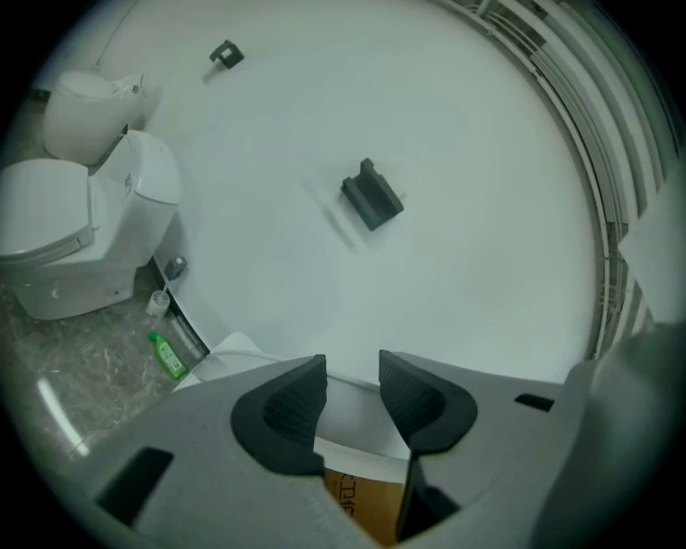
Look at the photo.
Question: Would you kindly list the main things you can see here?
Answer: I can see two white toilets, a green bottle, a toilet brush, dark wall-mounted holders, a white wall, a grey marbled floor and the gripper's jaws.

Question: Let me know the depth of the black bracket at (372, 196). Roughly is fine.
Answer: 432 millimeters

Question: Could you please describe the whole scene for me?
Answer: This is a wide-angle view of a bathroom-like space, with white toilets on the left standing on a grey marbled floor. A large pale wall with dark fixtures fills the middle, and a green bottle sits low on the left. A gripper with dark jaws reaches in from the bottom.

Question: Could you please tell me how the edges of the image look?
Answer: Dark and rounded, like a fisheye view.

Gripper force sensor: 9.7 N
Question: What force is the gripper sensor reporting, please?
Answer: The gripper force sensor is reporting 9.7 N.

